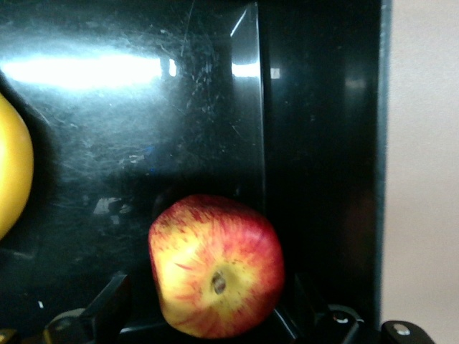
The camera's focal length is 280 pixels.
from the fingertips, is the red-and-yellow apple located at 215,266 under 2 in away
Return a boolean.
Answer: True
